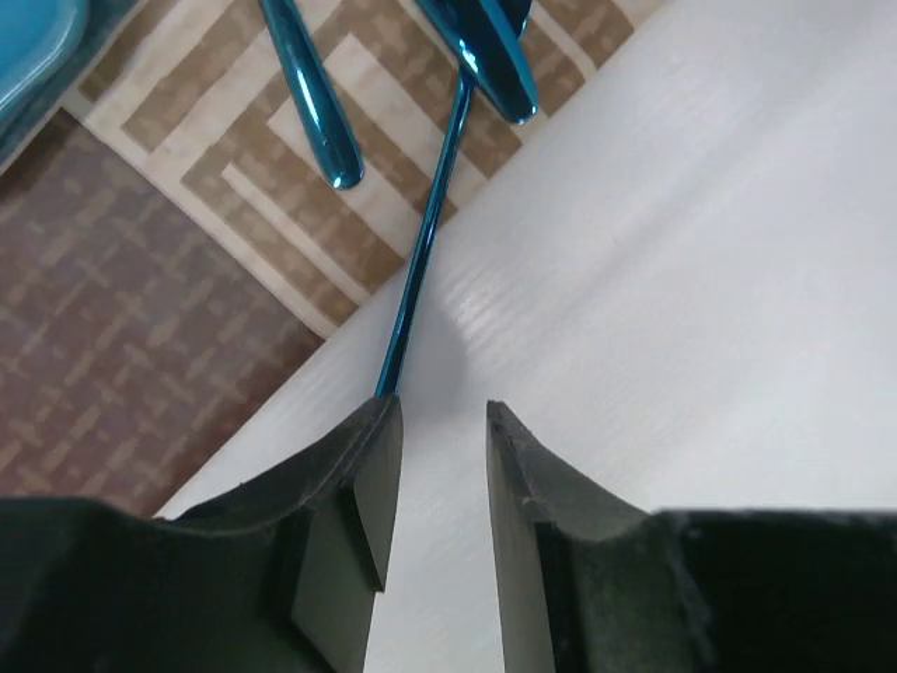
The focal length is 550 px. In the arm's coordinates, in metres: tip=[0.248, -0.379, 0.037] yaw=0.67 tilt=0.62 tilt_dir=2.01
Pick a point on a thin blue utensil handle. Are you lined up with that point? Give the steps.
Thin blue utensil handle: pixel (425, 251)
Spot straight below the gripper: (428, 372)
Offset right in the picture ≈ -0.002 m
Offset up in the picture ≈ 0.038 m
Picture right, in the arm's axes = (cos(yaw), sin(yaw)) = (cos(0.67), sin(0.67)) = (0.784, 0.621)
Picture up, in the arm's axes = (-sin(yaw), cos(yaw)) = (-0.621, 0.784)
Move = offset right × picture right + offset up × picture up = -0.002 × (0.784, 0.621) + 0.038 × (-0.621, 0.784) = (-0.025, 0.029) m
Goal = tip + move = (0.248, -0.379) + (-0.025, 0.029) = (0.223, -0.350) m
Distance to move = √((-0.025)² + 0.029²) = 0.038 m
Lined up (within 0.02 m)? 0.038 ≥ 0.02, so no
